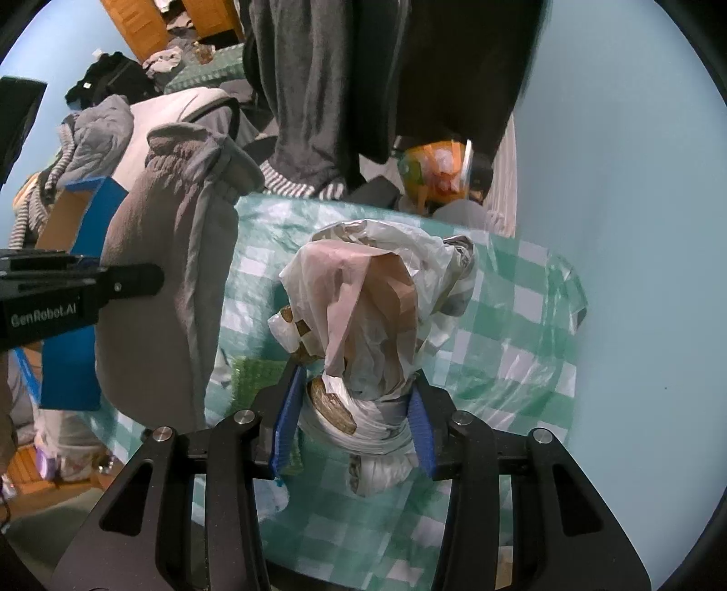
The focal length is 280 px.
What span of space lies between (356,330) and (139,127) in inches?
61.32

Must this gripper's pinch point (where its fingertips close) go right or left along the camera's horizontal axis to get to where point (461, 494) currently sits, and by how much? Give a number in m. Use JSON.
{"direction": "right", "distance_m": 0.023}

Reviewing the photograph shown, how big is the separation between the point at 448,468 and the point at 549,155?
1.881 ft

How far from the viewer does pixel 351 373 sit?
0.089 m

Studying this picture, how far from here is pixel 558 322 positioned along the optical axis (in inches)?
8.47

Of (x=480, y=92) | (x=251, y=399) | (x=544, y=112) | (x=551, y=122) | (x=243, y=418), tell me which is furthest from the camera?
(x=480, y=92)

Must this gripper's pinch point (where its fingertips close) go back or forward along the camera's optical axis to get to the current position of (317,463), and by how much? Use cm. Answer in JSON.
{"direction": "forward", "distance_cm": 8.5}

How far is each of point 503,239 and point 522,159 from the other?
0.507m

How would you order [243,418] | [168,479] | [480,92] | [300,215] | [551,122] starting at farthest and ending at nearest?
1. [480,92]
2. [551,122]
3. [300,215]
4. [243,418]
5. [168,479]

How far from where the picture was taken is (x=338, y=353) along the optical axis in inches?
3.24

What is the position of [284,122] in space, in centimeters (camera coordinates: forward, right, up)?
(53.8, -15.2, 38.9)

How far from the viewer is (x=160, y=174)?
0.412 ft

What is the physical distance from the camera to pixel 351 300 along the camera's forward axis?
0.076m

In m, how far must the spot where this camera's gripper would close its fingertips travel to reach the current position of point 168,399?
0.126

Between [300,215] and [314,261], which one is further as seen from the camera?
[300,215]

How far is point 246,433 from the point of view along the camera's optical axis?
69mm

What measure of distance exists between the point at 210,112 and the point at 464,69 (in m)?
0.726

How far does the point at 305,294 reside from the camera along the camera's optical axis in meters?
0.086

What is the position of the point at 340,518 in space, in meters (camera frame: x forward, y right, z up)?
(0.193, -0.010, -0.202)

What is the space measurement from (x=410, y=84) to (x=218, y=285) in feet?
2.976

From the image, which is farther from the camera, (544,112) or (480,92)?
(480,92)

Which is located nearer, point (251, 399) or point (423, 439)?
point (423, 439)

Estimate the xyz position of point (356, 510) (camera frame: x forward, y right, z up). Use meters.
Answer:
(0.194, 0.004, -0.191)

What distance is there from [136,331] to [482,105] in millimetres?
1009

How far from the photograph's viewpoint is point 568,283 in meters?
0.225

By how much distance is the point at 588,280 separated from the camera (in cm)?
23.5

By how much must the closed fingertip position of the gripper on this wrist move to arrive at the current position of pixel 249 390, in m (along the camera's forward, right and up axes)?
(0.101, -0.093, -0.050)
